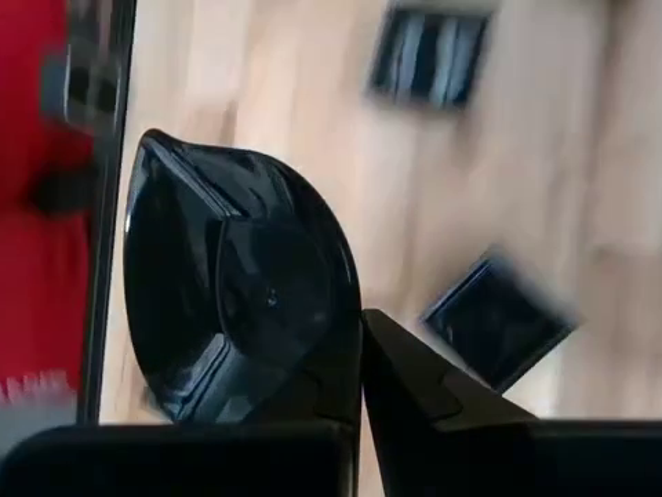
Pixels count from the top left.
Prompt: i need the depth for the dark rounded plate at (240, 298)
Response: Its depth is about 127 mm.

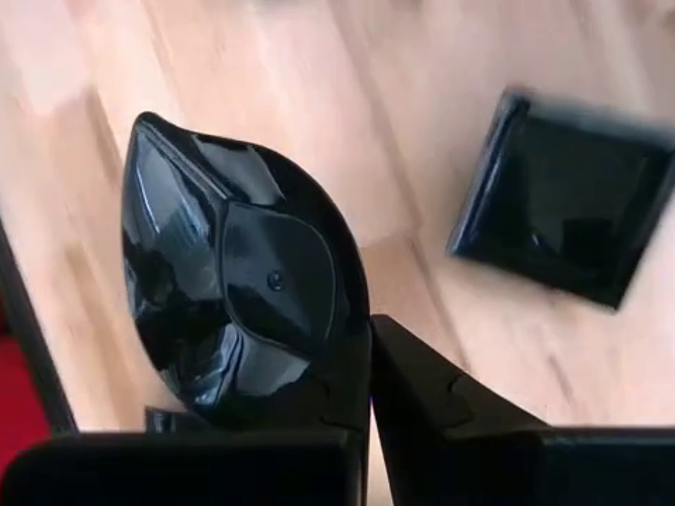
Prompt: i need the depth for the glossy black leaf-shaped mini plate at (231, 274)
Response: Its depth is about 118 mm.

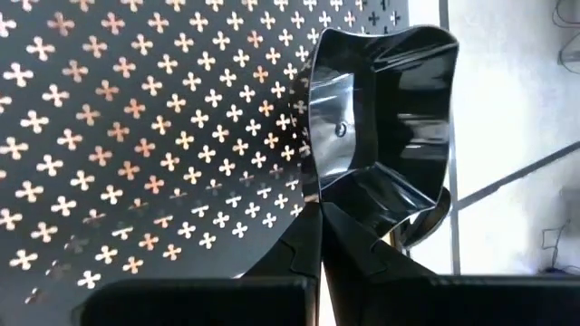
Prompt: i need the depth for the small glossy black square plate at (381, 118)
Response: Its depth is about 157 mm.

